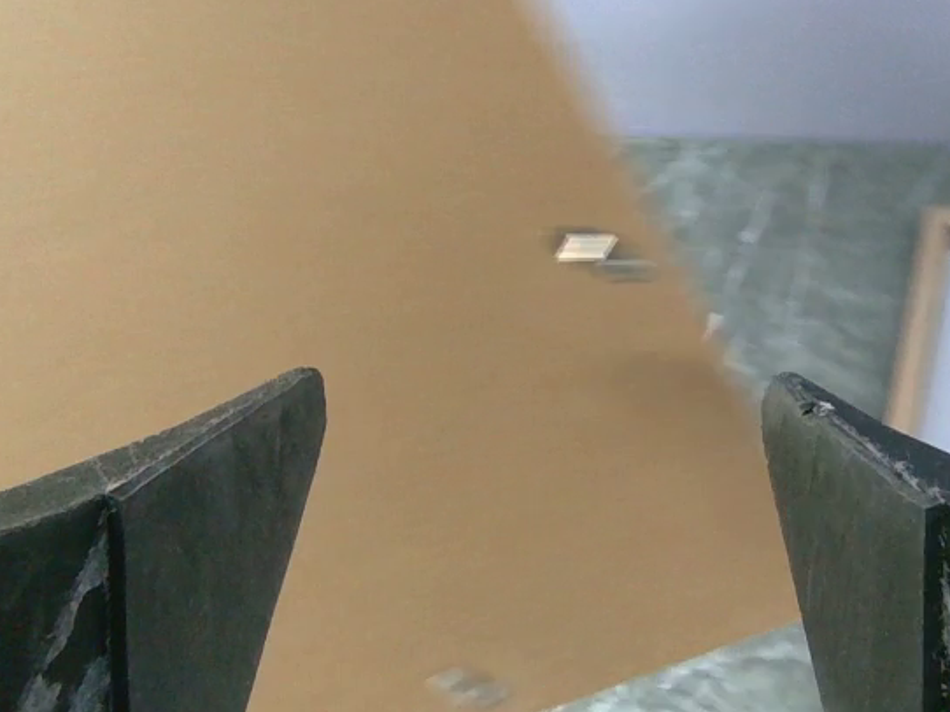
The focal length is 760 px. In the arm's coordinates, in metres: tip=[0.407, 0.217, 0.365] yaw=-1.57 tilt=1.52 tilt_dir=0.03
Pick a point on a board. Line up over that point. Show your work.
Board: at (167, 190)
Where the gripper would land: (715, 533)
Gap right in the picture ≈ -0.104 m
Gap up in the picture ≈ 0.074 m
Picture right, in the arm's axes = (cos(yaw), sin(yaw)) = (cos(-1.57), sin(-1.57)) = (0.001, -1.000)
Picture up, in the arm's axes = (-sin(yaw), cos(yaw)) = (1.000, 0.001)
Move = gap right × picture right + gap up × picture up = -0.104 × (0.001, -1.000) + 0.074 × (1.000, 0.001) = (0.074, 0.104) m
Target = tip + move = (0.407, 0.217) + (0.074, 0.104) = (0.481, 0.321) m
Length of the move = √(0.074² + 0.104²) = 0.128 m
Lined up already (within 0.02 m)? 0.128 ≥ 0.02, so no
